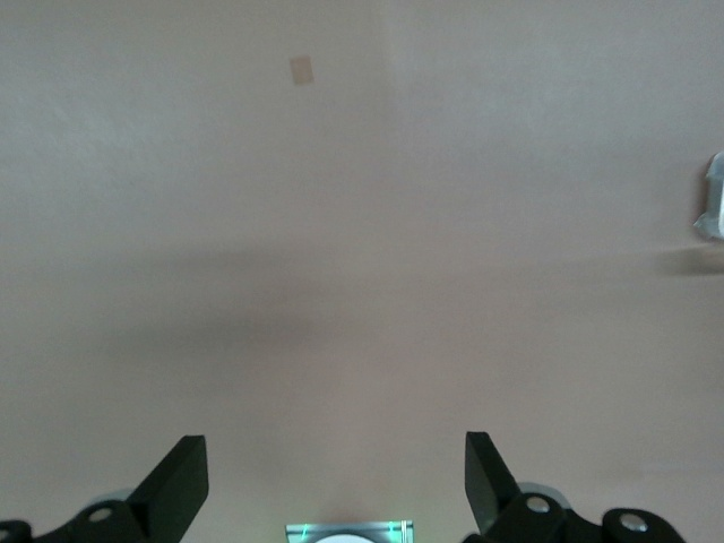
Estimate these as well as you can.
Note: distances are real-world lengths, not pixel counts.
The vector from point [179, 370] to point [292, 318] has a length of 6.9 in.
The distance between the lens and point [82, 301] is 22.6 in.
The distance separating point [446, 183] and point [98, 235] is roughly 17.3 in.
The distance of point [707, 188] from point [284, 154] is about 20.1 in.
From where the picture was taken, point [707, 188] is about 20.6 in away.
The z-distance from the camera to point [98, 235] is 21.7 in.
